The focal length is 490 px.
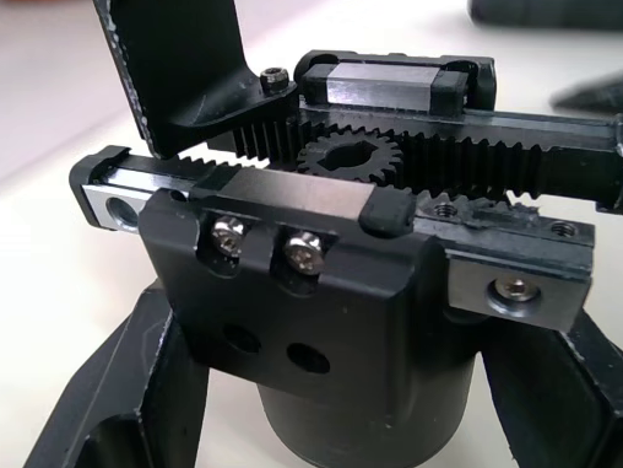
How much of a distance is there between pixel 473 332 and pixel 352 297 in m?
0.028

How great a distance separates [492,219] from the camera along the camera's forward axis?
61 millimetres

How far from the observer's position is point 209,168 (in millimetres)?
70

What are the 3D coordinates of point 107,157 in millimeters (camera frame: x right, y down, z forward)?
(-32, -12, 74)

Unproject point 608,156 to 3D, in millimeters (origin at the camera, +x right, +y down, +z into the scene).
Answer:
(41, -11, 67)

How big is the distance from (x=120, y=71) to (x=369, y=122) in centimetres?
3.8

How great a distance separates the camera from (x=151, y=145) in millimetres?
73

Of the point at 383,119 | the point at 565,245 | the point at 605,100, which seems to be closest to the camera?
the point at 565,245

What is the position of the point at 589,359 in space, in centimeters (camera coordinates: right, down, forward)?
(3.7, 1.7, 6.5)

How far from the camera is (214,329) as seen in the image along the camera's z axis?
0.223 ft

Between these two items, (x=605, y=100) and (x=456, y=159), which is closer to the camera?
(x=456, y=159)

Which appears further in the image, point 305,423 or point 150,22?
point 305,423

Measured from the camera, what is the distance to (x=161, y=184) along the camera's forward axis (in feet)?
0.227

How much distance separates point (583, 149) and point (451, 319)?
3.0 cm

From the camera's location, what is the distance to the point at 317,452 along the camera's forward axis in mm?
93

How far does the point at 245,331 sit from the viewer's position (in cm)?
6.7

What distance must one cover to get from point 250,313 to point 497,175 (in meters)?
0.042

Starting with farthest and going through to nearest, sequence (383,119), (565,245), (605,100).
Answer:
(605,100), (383,119), (565,245)

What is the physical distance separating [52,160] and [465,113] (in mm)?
205

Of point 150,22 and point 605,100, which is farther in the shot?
point 605,100

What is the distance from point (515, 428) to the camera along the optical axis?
7.5 cm

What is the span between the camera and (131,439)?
0.192 ft
